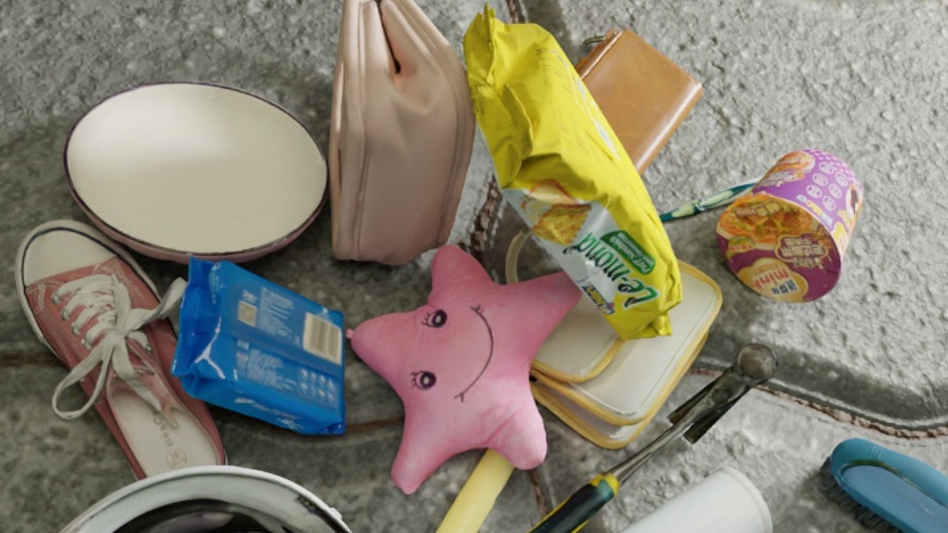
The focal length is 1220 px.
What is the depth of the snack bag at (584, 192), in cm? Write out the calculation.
Edge pixels: (472, 22), (669, 334)
Real size ≈ 26.8 cm
Size in the image = sqrt((669 - 472)^2 + (334 - 22)^2) = 369 px
Depth = focal length * real size / size in the image = 1220 * 26.8 / 369 = 88.6 cm
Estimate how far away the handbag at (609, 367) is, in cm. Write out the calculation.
Edge pixels: (687, 263), (571, 428)
Real size ≈ 16.2 cm
Size in the image = sqrt((687 - 571)^2 + (428 - 263)^2) = 202 px
Depth = focal length * real size / size in the image = 1220 * 16.2 / 202 = 97.8 cm
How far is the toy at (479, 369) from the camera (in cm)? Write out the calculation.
Edge pixels: (440, 246), (440, 466)
Real size ≈ 16.4 cm
Size in the image = 466 - 246 = 220 px
Depth = focal length * real size / size in the image = 1220 * 16.4 / 220 = 90.9 cm
